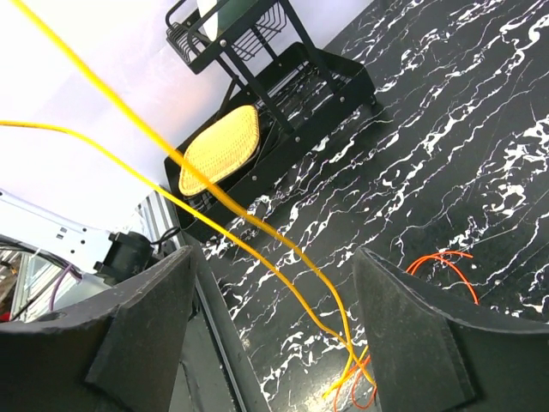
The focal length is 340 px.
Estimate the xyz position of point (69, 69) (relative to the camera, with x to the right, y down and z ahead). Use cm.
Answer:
(-39.1, -26.3, 62.5)

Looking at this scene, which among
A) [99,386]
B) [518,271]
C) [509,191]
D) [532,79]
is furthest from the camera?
[532,79]

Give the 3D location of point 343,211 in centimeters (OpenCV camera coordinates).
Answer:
(9.6, 0.3, 49.3)

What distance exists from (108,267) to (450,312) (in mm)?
515

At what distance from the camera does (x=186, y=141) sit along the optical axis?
30.36 inches

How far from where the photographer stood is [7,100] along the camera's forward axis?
0.615 m

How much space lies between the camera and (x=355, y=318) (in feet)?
1.323

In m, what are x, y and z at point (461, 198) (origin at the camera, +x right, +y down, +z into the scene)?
(0.223, -0.013, 0.407)

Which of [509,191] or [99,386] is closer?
[99,386]

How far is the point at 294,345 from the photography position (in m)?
0.429

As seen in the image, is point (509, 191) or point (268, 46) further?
point (268, 46)

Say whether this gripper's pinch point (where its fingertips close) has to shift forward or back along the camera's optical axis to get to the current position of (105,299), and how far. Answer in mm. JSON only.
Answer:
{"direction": "back", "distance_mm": 61}

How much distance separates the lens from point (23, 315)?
898mm

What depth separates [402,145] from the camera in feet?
1.626

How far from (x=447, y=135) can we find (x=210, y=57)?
0.337 meters

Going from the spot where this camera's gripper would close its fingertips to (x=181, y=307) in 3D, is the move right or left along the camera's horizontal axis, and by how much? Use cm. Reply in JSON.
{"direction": "left", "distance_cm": 3.4}

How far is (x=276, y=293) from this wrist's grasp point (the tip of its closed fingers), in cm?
35.1

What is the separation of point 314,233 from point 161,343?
0.409m

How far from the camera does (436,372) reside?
0.072m

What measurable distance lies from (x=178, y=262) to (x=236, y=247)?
0.460 metres

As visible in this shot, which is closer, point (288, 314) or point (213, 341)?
point (288, 314)

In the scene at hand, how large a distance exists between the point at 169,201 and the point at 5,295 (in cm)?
89.1

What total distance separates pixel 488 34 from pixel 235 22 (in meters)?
0.390

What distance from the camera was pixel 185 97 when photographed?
0.732 meters

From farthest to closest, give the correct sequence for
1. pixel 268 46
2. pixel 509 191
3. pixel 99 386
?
pixel 268 46 > pixel 509 191 > pixel 99 386

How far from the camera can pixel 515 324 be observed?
64 mm

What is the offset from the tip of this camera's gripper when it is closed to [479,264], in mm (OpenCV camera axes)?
(219, 40, 209)
